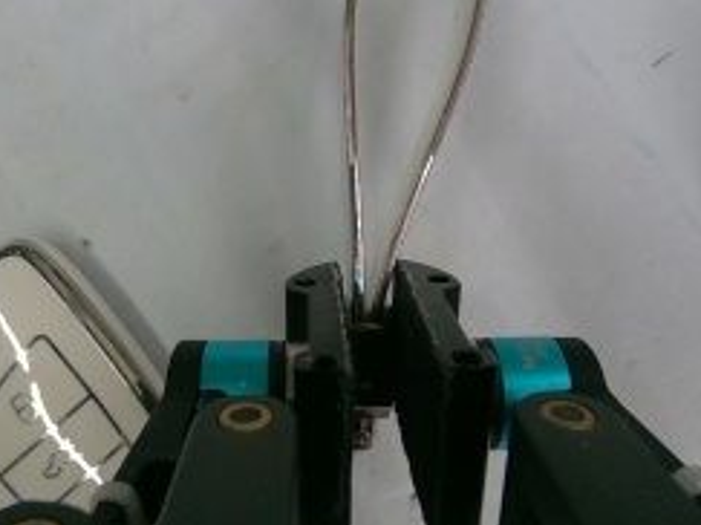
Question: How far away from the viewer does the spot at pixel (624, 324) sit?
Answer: 129 mm

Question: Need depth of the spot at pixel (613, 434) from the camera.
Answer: 68 mm

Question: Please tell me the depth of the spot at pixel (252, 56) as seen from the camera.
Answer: 123 mm

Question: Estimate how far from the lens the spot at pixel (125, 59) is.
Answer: 121 mm

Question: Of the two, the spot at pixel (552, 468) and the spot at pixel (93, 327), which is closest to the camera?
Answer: The spot at pixel (552, 468)

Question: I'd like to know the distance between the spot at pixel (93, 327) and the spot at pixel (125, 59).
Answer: 53 mm

